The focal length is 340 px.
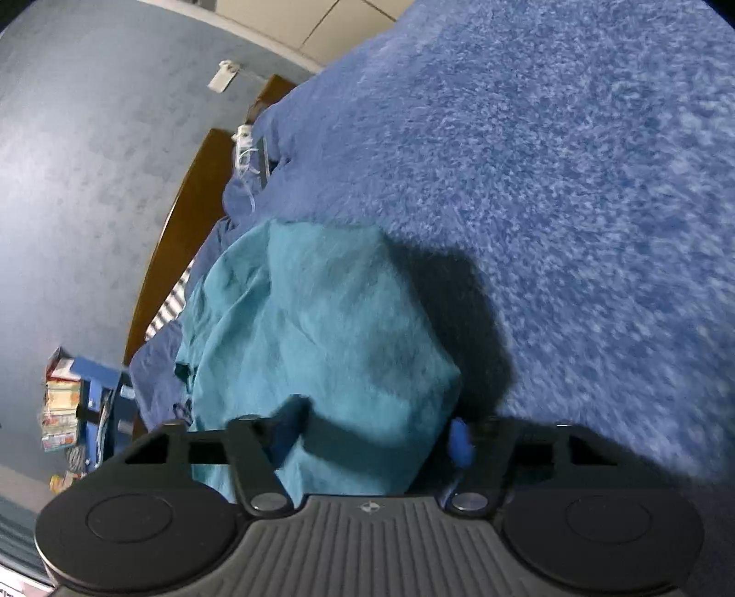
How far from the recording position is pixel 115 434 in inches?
51.41

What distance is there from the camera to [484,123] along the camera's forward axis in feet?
0.435

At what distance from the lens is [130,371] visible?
137.0 centimetres

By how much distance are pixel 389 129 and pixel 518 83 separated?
11.7 cm

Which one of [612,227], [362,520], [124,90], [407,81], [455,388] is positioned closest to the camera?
[362,520]

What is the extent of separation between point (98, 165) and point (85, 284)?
67.6 centimetres

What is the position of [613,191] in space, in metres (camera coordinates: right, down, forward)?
(0.071, -0.037, 0.076)

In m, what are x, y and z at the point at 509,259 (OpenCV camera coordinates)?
(0.050, -0.021, 0.116)

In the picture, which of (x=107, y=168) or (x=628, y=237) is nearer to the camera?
(x=628, y=237)

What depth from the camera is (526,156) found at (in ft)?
0.360

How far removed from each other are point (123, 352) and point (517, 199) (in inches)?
87.13

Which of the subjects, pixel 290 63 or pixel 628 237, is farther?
pixel 290 63

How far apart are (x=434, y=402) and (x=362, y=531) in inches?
2.38

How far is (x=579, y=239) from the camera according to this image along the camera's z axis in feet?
0.290

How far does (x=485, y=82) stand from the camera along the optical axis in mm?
133

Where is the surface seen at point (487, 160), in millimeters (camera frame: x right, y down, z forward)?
(50, -68, 129)

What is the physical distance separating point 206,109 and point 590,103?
1.903 meters

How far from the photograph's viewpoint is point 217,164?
4.862ft

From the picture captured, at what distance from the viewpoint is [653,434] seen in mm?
65

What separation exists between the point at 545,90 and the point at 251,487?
6.32 inches

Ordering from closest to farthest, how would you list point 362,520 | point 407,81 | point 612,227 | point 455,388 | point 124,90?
1. point 362,520
2. point 612,227
3. point 455,388
4. point 407,81
5. point 124,90

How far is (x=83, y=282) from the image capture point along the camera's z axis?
140.7cm

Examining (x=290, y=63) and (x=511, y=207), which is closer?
(x=511, y=207)
